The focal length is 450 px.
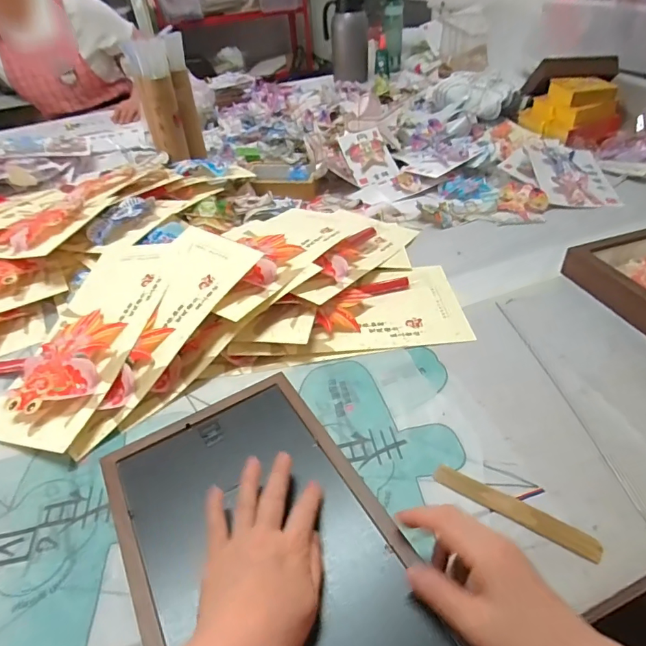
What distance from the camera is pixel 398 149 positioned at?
106.8cm

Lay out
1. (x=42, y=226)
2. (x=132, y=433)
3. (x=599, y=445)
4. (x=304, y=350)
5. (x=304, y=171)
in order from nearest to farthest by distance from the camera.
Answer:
(x=599, y=445), (x=132, y=433), (x=304, y=350), (x=42, y=226), (x=304, y=171)

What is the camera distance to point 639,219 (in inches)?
31.90

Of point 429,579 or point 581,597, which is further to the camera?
point 581,597

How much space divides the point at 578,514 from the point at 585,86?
100.4cm

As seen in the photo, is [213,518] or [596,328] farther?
[596,328]

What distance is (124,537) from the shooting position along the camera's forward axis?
1.230ft

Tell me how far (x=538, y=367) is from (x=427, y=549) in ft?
0.95

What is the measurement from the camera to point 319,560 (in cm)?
34.4

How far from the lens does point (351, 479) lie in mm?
399

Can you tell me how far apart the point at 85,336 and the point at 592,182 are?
0.96 metres

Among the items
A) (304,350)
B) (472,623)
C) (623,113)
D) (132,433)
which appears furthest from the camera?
(623,113)

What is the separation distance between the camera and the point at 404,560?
13.51 inches

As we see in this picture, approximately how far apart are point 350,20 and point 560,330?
1540 mm

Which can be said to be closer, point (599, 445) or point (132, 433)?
point (599, 445)

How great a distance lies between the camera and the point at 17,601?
38.6cm

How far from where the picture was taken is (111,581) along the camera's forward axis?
38.9 cm

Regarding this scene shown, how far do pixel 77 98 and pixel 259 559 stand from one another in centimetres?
179.2

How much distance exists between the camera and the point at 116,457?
17.19 inches

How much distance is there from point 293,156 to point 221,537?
94.4cm

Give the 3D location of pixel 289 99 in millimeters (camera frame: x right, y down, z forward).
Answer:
(-97, -652, 1305)

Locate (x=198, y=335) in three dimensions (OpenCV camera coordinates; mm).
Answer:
(-161, 16, 581)

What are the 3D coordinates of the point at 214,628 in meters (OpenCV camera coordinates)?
(-0.066, 0.186, 0.272)
